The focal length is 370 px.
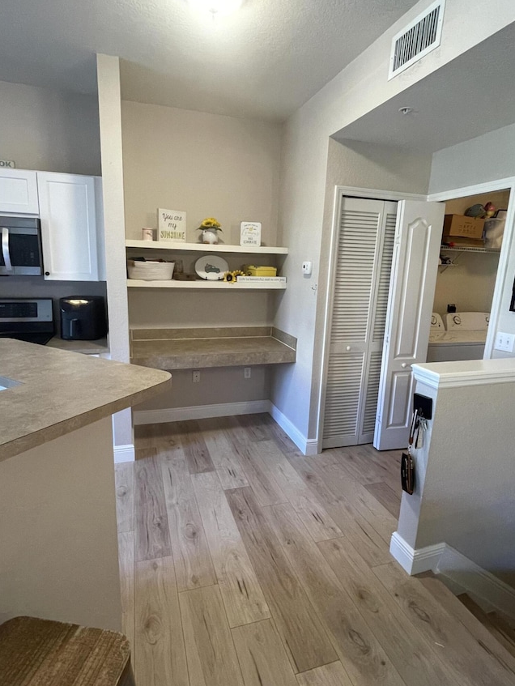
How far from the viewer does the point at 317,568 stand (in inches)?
74.3

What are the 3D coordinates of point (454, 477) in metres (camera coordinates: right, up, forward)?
(1.00, -0.68, 1.87)

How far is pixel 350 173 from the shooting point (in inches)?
104

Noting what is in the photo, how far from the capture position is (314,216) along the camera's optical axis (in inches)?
108

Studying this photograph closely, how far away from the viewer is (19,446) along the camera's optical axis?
29.7 inches

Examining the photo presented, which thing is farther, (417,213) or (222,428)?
(222,428)

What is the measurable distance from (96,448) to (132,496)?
1.41 meters

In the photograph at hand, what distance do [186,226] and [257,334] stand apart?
1.17 m

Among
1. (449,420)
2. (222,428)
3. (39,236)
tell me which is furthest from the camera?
(222,428)

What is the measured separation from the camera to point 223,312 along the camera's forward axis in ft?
11.3

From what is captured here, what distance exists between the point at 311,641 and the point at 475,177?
9.13 ft

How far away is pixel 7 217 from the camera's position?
2486 mm

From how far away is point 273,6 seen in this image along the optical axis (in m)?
1.76

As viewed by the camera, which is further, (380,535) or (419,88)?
(380,535)

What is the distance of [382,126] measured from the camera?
228 cm

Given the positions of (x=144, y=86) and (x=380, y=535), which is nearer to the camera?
(x=380, y=535)

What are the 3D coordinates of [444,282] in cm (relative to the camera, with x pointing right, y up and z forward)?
(207, 67, 409)

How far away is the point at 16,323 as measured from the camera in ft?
9.25

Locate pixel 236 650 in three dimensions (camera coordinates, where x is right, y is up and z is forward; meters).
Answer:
(-0.09, -1.22, 1.47)

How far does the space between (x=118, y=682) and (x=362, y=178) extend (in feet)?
9.46

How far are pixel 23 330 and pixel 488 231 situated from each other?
4344mm

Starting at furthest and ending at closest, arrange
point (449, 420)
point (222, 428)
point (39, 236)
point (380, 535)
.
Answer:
1. point (222, 428)
2. point (39, 236)
3. point (380, 535)
4. point (449, 420)

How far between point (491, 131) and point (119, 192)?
2372 millimetres
